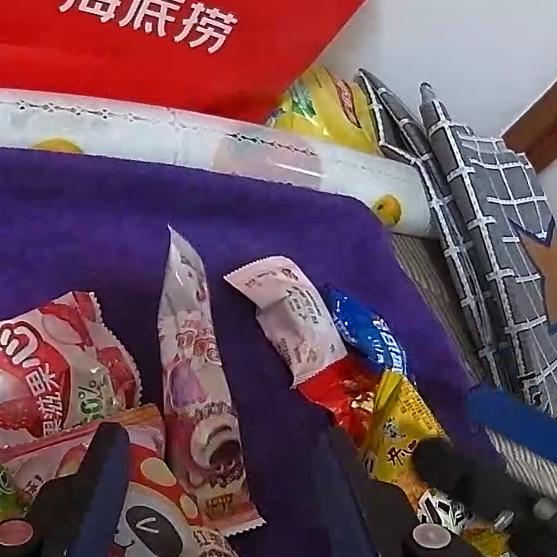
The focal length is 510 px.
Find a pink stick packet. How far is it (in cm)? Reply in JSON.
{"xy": [200, 398], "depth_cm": 18.7}
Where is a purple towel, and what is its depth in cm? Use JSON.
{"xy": [15, 250], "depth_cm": 20.9}
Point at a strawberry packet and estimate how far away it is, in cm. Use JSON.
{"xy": [30, 366], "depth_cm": 16.5}
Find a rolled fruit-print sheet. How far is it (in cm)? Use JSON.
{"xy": [15, 114], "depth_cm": 20.3}
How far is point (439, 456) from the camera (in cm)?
15.0
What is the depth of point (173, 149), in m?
0.251
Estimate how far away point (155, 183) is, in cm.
24.6
